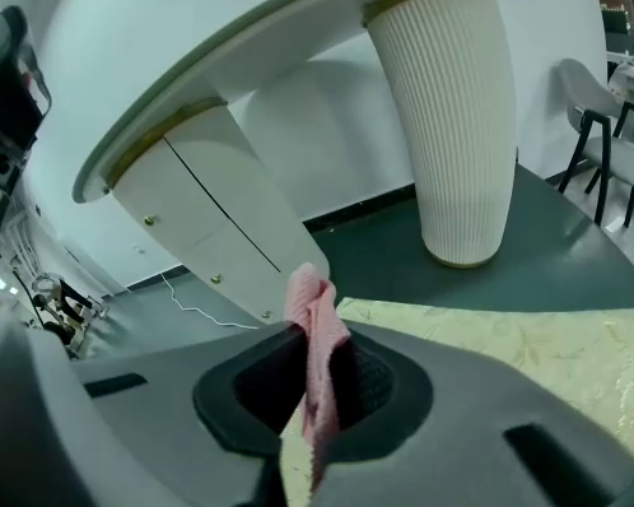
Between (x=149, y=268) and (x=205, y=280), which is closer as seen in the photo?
(x=205, y=280)

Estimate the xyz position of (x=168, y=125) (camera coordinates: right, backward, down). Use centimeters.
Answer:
(-29.6, -26.8, -24.1)

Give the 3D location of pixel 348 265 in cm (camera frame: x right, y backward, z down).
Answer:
(13.2, -81.4, 5.3)

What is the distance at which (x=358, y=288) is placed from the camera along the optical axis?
72.4 centimetres

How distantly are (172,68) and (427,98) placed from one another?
433mm

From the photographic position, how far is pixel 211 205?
15.12 inches

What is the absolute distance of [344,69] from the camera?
49.8 centimetres

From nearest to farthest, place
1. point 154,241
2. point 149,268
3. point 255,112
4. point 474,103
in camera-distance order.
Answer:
point 474,103 → point 255,112 → point 154,241 → point 149,268

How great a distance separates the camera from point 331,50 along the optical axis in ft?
1.469

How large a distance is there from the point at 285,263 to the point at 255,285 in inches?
4.43

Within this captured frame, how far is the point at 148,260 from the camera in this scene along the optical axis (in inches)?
56.22

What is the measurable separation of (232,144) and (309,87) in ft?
1.401

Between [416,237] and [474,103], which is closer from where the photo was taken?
[474,103]

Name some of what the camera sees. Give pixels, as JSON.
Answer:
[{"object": "cloth", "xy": [316, 342]}]

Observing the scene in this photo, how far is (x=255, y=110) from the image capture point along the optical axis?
2.009 ft

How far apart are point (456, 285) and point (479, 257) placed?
0.380ft

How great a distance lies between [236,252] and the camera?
469mm

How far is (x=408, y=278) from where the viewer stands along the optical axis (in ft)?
2.155
